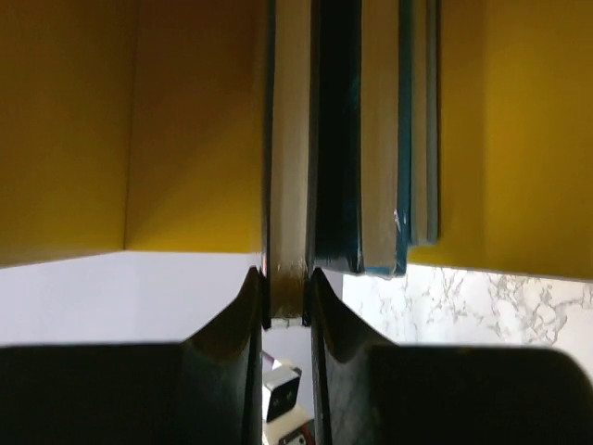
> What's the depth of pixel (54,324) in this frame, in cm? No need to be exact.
Looks like 66 centimetres.
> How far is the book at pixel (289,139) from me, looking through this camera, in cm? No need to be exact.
Somewhere near 12 centimetres.
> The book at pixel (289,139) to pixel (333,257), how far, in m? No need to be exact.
About 0.05 metres.
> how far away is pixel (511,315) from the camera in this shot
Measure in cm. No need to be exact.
I'd say 34 centimetres.
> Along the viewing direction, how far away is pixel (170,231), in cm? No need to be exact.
The depth is 26 centimetres.
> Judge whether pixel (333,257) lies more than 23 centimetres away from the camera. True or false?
false
